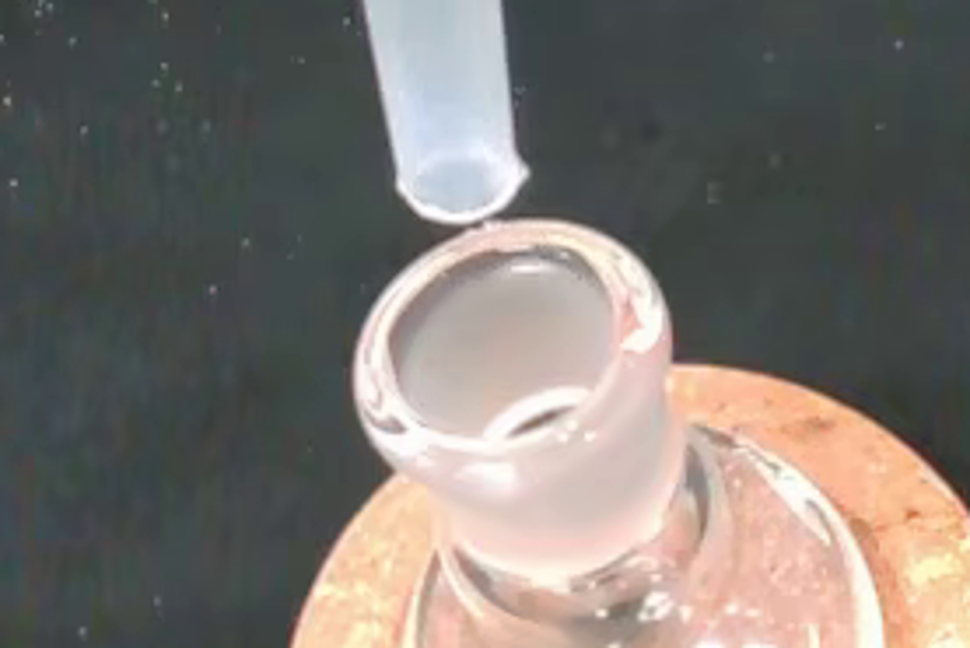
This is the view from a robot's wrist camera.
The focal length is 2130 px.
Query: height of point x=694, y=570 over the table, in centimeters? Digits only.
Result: 5.8
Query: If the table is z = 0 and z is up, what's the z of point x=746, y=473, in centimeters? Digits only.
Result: 5.1
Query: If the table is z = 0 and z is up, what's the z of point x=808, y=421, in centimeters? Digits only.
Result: 3.0
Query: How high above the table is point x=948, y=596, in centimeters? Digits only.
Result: 3.1
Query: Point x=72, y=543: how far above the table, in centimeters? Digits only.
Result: 0.0
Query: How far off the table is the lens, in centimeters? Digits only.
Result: 23.4
